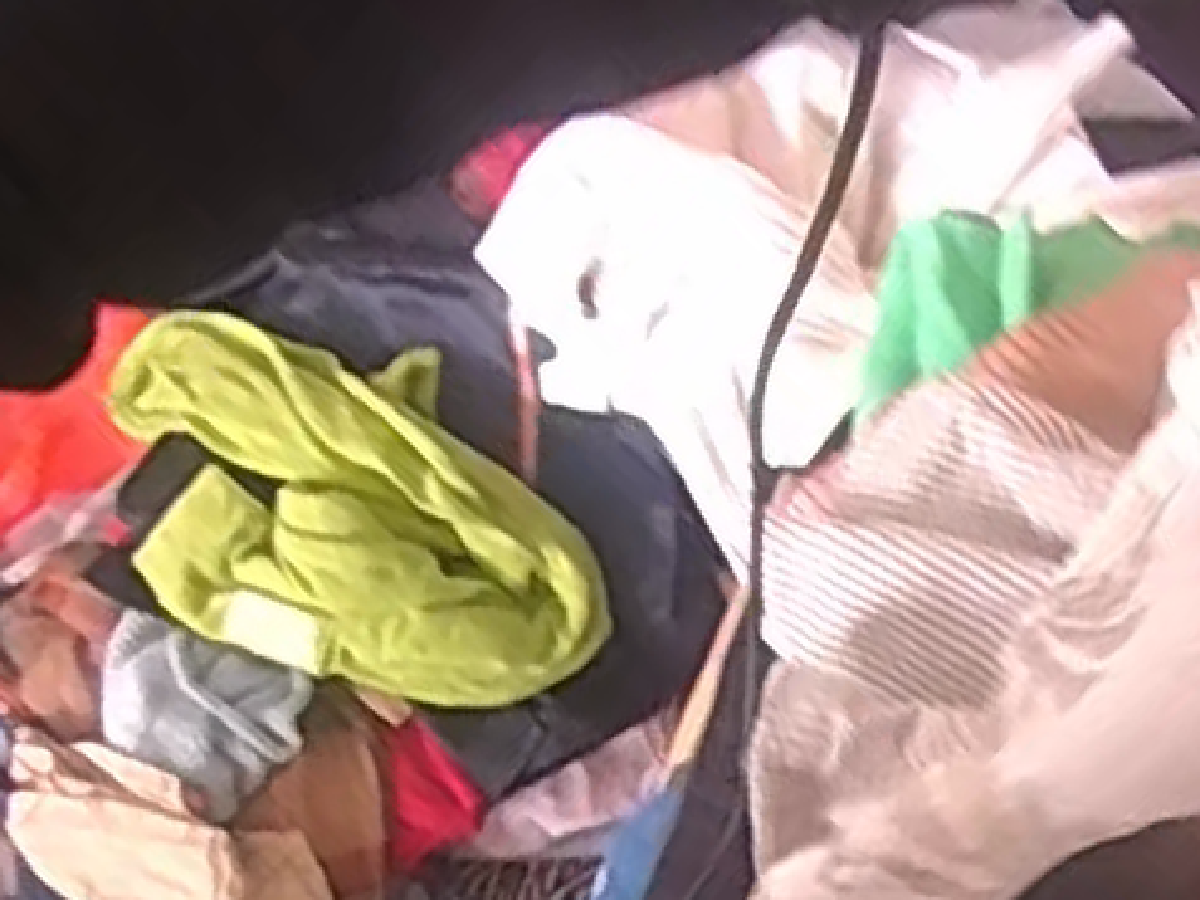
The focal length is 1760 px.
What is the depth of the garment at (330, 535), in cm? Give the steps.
Edges: (141, 538), (613, 625)
True size ≈ 32.7 cm
Size in the image = √((613 - 141)² + (625 - 538)²) = 480 px
Distance from the camera = focal length × true size / size in the image = 1760 × 32.7 / 480 = 119.9 cm
